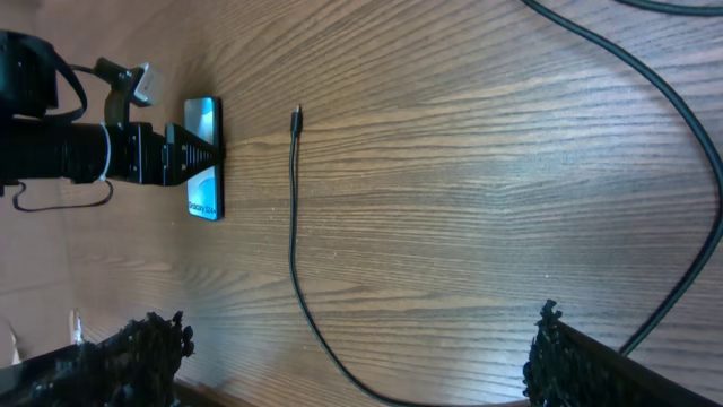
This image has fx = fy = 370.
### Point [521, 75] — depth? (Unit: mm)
263 mm.

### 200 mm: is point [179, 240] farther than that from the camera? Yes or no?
Yes.

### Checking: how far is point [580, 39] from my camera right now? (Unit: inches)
9.5 in.

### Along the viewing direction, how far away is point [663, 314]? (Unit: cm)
23.0 cm.

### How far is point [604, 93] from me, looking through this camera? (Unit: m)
0.236 m.

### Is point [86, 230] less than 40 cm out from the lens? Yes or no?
No.

